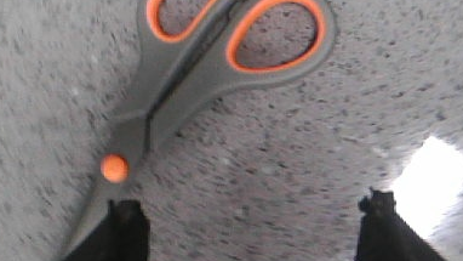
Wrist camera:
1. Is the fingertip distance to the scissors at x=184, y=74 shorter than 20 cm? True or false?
True
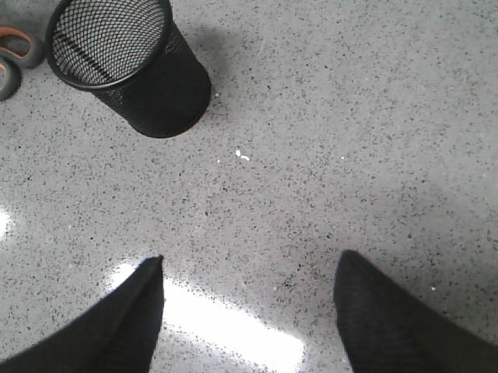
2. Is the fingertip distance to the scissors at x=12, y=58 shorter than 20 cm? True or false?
False
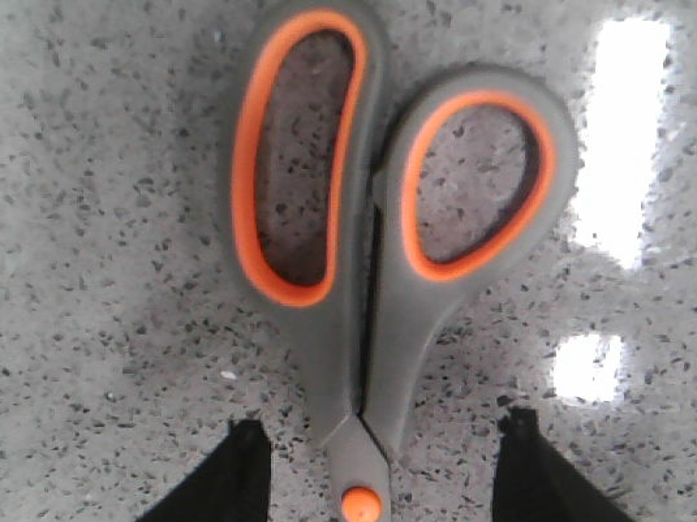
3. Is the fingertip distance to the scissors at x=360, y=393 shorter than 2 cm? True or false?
False
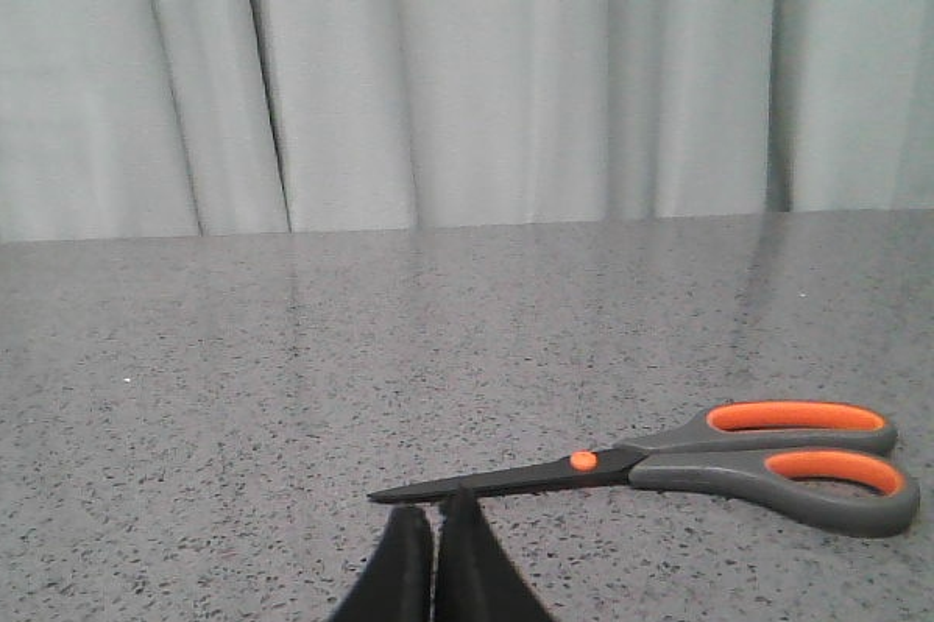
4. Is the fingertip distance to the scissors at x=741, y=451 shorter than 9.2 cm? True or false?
False
